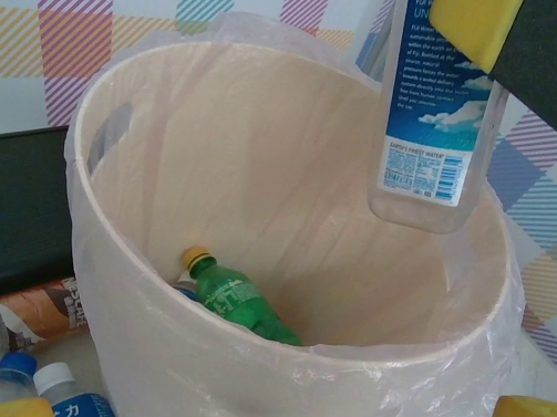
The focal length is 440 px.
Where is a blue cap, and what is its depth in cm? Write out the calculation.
Location: (14, 361)
Opposite edges: (1, 359), (35, 367)
Size in the image = √((35 - 1)² + (367 - 359)²) = 35 px
True size ≈ 3.0 cm
Depth = focal length · true size / size in the image = 440 · 3.0 / 35 = 37.7 cm
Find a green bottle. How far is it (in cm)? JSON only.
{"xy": [226, 291], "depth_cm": 42.0}
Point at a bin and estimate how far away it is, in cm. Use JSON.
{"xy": [224, 138], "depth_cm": 37.5}
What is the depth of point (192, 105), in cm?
33.3
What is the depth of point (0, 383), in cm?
37.6
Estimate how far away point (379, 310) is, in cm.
38.9
